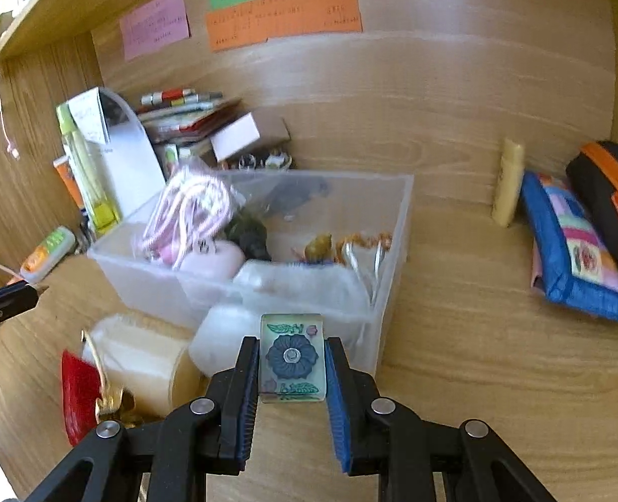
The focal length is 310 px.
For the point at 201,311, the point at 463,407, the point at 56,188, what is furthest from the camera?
the point at 56,188

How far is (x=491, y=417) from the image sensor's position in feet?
0.51

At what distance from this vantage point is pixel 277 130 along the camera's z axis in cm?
37.2

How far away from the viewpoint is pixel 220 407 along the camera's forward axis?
7.3 centimetres

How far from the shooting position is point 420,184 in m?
0.37

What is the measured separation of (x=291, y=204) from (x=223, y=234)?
0.246 ft

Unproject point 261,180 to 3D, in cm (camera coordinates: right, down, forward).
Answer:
(-4.8, -7.2, 31.0)

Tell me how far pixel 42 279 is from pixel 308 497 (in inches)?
18.02

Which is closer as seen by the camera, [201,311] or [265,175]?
[201,311]

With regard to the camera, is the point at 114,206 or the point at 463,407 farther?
the point at 114,206

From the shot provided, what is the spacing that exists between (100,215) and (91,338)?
1.068ft

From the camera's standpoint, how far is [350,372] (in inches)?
3.55

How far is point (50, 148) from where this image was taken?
36.2 centimetres

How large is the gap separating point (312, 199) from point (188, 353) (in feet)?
0.61

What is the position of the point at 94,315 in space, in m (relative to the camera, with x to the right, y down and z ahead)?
(-0.228, 0.066, 0.269)

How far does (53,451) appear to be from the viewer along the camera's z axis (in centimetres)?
14.3

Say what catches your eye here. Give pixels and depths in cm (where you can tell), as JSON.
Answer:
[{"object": "blue pouch", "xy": [580, 252]}, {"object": "cream round tin", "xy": [143, 362], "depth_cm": 15.7}, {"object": "cream stick", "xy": [511, 181], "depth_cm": 27.7}, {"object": "blue flower", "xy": [292, 358], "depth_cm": 11.0}]

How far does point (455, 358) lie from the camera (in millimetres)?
197
